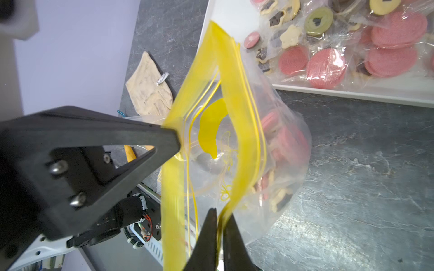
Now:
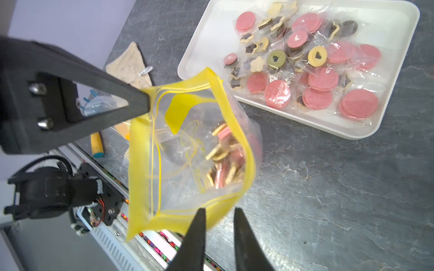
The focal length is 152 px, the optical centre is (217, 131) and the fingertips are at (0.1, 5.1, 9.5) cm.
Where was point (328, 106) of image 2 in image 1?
[411, 68]
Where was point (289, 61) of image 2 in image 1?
[339, 19]
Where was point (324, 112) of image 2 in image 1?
[406, 77]
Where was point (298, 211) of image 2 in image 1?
[382, 219]
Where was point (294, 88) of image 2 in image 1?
[351, 55]
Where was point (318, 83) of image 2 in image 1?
[392, 38]
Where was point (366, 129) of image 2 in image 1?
out of view
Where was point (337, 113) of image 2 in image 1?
[429, 75]
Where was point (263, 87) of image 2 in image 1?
[303, 64]
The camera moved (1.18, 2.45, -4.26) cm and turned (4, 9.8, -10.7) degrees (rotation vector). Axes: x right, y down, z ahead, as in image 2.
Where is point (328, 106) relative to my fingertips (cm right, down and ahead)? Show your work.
In image 1: (411, 68)
Lens distortion: small
Corrected for the turn = (411, 68) rotated by (-4, -9.8, 10.7) degrees = (358, 117)
Shift in x = 358 − 328 = 30 px
Pixels from centre = 358 − 217 = 141 px
Depth = (focal length × move right − pixels from centre × move ahead) ÷ shift = (152 × 1.18 − 141 × (-4.26)) ÷ 30 = (179.36 − (-600.66)) ÷ 30 = 780.02 ÷ 30 = 26.0 cm
Right of the camera ≈ 18.8 cm
Down from the camera ≈ -4.0 cm
Offset = (right, down, depth) − fingertips = (18.8, -4.0, 26.0) − (0.1, 5.1, 9.5) = (18.7, -9.1, 16.5) cm
Between the fingers? no
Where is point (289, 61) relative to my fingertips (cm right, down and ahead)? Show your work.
In image 1: (339, 19)
Lens distortion: small
Corrected for the turn = (339, 19) rotated by (-4, -9.8, 10.7) degrees = (312, 64)
Shift in x = 312 − 289 = 23 px
Pixels from centre = 312 − 217 = 95 px
Depth = (focal length × move right − pixels from centre × move ahead) ÷ shift = (152 × 1.18 − 95 × (-4.26)) ÷ 23 = (179.36 − (-404.7)) ÷ 23 = 584.06 ÷ 23 = 25.4 cm
Right of the camera ≈ 11.9 cm
Down from the camera ≈ -10.9 cm
Offset = (right, down, depth) − fingertips = (11.9, -10.9, 25.4) − (0.1, 5.1, 9.5) = (11.8, -16.0, 15.9) cm
Between the fingers? no
